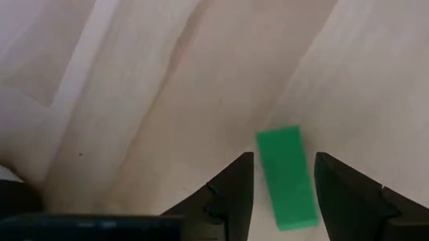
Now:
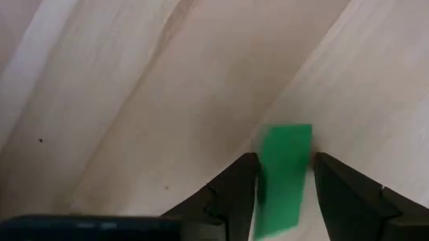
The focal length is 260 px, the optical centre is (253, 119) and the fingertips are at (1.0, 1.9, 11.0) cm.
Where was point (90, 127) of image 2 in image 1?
[118, 140]
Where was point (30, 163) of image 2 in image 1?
[73, 174]
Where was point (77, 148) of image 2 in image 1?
[109, 157]
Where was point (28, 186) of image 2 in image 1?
[72, 193]
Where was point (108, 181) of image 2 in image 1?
[136, 186]
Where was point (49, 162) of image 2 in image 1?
[88, 172]
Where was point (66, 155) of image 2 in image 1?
[101, 164]
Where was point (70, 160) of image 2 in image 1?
[105, 168]
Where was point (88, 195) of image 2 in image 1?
[119, 199]
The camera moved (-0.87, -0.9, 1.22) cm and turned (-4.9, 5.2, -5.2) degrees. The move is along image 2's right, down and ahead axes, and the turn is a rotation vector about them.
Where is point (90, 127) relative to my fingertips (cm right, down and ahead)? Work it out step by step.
Match in image 1: (118, 140)
Lens distortion: small
Corrected for the turn = (118, 140) rotated by (4.9, -5.2, 5.2) degrees = (86, 104)
Disparity in y = 104 - 127 = -23 px
Pixels from centre = 104 - 119 = -15 px
Depth = (focal length * move down - pixels from centre * move ahead) / disparity = (260 * (-0.9) - (-15) * 1.22) / (-23) = (-234 - (-18.3)) / (-23) = -215.7 / (-23) = 9.4 cm
Right of the camera = (x - centre x) * depth / focal length = (90 - 253) * 9.4 / 260 = -5.9 cm
Down from the camera = (y - centre y) * depth / focal length = (127 - 119) * 9.4 / 260 = 0.3 cm
From the fingertips = (right, down, depth) - fingertips = (-5.9, 0.3, 9.4) - (1.0, 1.9, 11.0) = (-6.9, -1.6, -1.6) cm
Between the fingers? no
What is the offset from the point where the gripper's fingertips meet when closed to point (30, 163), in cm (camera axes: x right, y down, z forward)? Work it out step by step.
Match in image 1: (73, 174)
Lens distortion: small
Corrected for the turn = (73, 174) rotated by (4.9, -5.2, 5.2) degrees = (35, 136)
Disparity in y = 136 - 163 = -27 px
Pixels from centre = 136 - 119 = 17 px
Depth = (focal length * move down - pixels from centre * move ahead) / disparity = (260 * (-0.9) - 17 * 1.22) / (-27) = (-234 - 20.74) / (-27) = -254.74 / (-27) = 9.4 cm
Right of the camera = (x - centre x) * depth / focal length = (30 - 253) * 9.4 / 260 = -8.1 cm
Down from the camera = (y - centre y) * depth / focal length = (163 - 119) * 9.4 / 260 = 1.6 cm
From the fingertips = (right, down, depth) - fingertips = (-8.1, 1.6, 9.4) - (1.0, 1.9, 11.0) = (-9.1, -0.3, -1.6) cm
Between the fingers? no
